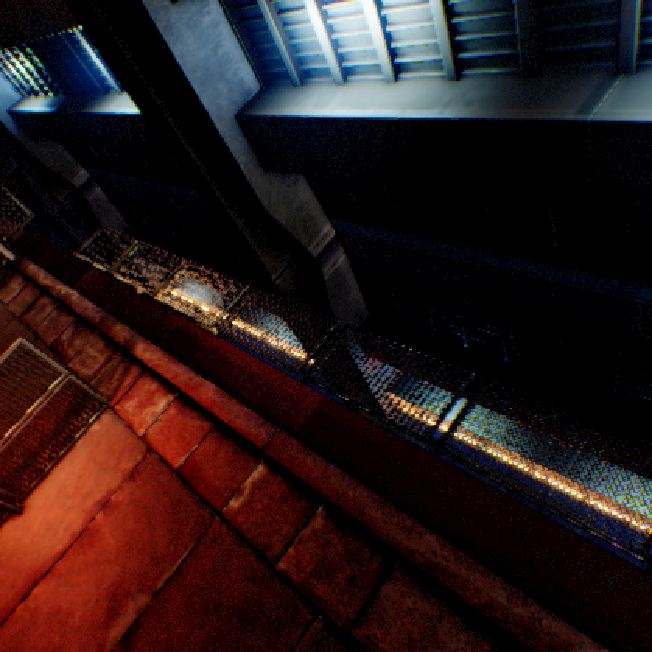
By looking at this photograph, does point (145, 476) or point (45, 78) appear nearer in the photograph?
point (145, 476)

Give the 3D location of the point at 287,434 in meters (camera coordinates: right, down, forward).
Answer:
(-0.58, 1.56, 6.85)

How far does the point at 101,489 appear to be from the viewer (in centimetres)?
780

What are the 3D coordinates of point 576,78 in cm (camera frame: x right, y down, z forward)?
(463, -456, 1053)

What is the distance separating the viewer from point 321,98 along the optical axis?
14587 mm

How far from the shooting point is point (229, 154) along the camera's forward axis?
16756 millimetres

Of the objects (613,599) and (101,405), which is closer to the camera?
(613,599)

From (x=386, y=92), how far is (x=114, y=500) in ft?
37.2

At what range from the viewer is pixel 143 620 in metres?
6.02

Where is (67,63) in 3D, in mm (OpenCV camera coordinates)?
(-12645, -12545, 24560)

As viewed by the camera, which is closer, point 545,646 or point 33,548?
point 545,646

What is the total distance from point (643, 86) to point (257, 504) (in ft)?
31.3

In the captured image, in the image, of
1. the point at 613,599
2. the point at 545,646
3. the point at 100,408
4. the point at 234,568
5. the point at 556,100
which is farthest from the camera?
the point at 556,100

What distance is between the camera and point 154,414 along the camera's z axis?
330 inches

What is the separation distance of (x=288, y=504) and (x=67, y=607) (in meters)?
3.76

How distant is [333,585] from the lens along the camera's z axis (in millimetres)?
5434

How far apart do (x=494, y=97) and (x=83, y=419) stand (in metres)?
10.5

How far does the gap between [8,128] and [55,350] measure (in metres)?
30.4

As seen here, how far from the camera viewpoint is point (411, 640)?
483cm

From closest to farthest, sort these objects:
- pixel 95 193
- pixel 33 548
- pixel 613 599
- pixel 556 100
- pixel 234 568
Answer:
pixel 613 599, pixel 234 568, pixel 33 548, pixel 556 100, pixel 95 193

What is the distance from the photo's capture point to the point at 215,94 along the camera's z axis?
1570cm

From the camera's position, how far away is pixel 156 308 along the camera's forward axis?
10.8 meters

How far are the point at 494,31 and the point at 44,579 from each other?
43.4 feet
